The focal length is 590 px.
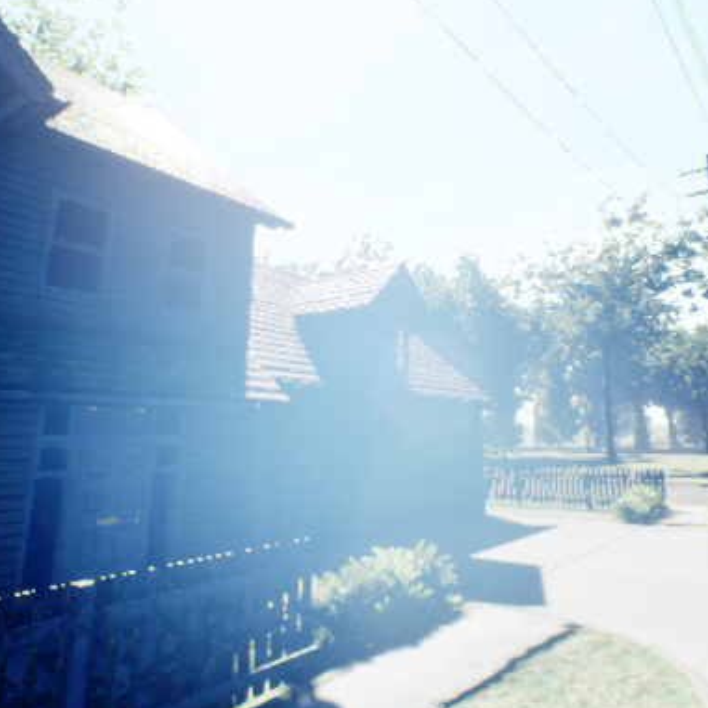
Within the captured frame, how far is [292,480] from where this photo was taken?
13.1 m

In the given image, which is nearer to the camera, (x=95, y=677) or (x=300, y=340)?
(x=95, y=677)

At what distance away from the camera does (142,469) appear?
10422 millimetres

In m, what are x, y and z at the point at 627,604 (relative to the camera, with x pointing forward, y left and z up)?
(8.31, -3.75, -3.37)

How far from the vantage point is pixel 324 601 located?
6964 millimetres

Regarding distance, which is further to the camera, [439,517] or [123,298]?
[439,517]

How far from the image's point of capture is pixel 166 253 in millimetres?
10881

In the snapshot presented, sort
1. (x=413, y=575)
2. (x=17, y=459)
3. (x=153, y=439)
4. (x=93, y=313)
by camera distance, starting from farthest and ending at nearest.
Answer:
(x=153, y=439) → (x=93, y=313) → (x=17, y=459) → (x=413, y=575)

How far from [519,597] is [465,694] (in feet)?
12.5

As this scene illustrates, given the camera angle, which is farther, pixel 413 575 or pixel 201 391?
pixel 201 391

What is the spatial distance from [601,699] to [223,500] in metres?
7.75

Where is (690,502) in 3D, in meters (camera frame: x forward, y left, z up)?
(20.37, -11.58, -5.01)

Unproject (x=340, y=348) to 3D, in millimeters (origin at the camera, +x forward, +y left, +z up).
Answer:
(15957, 302, 225)

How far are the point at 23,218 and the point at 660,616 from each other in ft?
34.4

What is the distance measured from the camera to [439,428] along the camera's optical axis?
1778 centimetres

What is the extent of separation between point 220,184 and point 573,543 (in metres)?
11.0

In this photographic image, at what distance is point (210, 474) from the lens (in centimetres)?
1143

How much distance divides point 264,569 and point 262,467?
6.62 meters

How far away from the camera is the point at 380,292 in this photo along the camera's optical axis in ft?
50.1

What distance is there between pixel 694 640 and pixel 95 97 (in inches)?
603

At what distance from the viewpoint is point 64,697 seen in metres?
4.43

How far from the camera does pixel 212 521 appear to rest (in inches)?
449

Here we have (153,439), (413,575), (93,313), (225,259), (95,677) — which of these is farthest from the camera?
(225,259)
